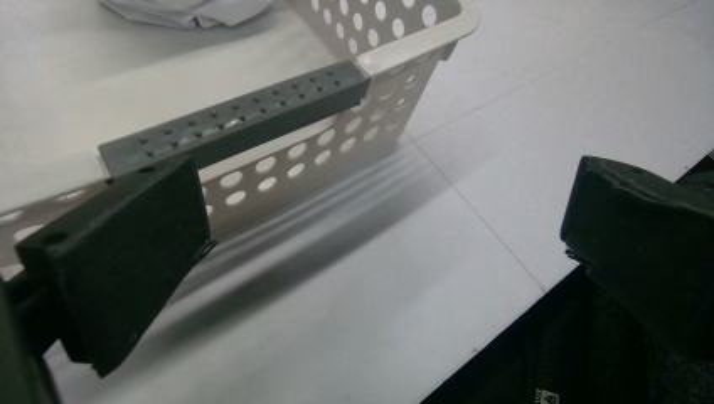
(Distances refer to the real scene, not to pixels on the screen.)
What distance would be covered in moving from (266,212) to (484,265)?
0.366 feet

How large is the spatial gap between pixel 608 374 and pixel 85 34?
1.103 ft

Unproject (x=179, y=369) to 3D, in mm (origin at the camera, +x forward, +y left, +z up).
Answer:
(142, 69, -65)

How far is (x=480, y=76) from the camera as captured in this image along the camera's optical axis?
0.840 ft

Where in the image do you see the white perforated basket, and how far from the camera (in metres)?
(396,51), 0.125 metres

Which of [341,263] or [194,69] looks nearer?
[341,263]

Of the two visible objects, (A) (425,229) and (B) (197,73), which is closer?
(A) (425,229)

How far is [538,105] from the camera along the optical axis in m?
0.250

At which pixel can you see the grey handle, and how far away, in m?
(234, 118), 0.100 m

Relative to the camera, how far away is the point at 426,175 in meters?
0.206

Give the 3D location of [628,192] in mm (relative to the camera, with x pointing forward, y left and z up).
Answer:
(72, -54, 2)

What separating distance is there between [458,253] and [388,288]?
42 mm

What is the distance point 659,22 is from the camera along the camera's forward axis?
32.9 cm

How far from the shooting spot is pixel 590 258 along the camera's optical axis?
0.276ft

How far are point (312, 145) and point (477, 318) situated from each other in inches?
4.29

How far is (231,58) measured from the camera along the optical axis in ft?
0.748

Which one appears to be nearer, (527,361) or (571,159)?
(527,361)

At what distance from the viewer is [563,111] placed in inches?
9.85

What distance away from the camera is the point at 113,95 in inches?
7.91
